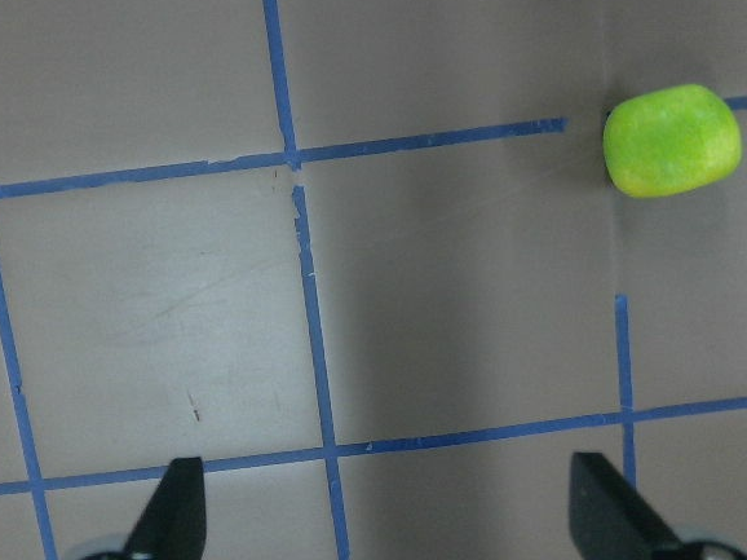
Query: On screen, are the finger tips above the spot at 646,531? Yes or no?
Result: Yes
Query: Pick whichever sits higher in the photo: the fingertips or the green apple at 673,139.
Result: The green apple at 673,139
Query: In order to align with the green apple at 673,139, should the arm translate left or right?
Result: right
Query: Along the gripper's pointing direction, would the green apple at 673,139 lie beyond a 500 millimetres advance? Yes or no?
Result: No
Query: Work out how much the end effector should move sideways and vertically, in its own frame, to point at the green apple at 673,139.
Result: 199 millimetres right and 103 millimetres up
